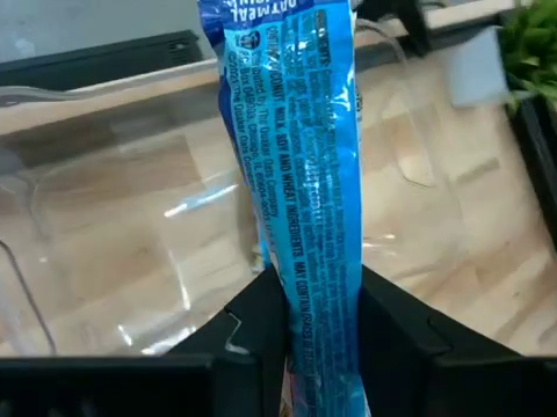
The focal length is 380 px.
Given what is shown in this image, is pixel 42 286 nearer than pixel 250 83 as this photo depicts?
No

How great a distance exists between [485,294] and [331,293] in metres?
0.393

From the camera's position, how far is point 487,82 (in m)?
0.375

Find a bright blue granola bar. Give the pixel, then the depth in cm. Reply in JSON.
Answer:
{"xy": [298, 162], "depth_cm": 7.6}

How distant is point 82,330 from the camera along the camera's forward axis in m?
0.243

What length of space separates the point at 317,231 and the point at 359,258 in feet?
0.037

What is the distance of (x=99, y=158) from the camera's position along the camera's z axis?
0.842 ft

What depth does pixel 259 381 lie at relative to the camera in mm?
60

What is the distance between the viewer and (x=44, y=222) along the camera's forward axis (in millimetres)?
241

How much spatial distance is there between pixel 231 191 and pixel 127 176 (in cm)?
7.6

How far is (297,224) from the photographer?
79 millimetres

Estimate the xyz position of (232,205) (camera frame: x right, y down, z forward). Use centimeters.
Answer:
(-3.5, -0.2, 29.2)

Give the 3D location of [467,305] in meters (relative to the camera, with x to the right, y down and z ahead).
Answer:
(0.198, 0.102, 0.390)

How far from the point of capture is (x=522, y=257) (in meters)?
0.436

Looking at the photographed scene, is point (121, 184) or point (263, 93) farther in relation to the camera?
point (121, 184)

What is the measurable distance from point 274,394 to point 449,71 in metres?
0.429

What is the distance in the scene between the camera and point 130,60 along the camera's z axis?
286 mm
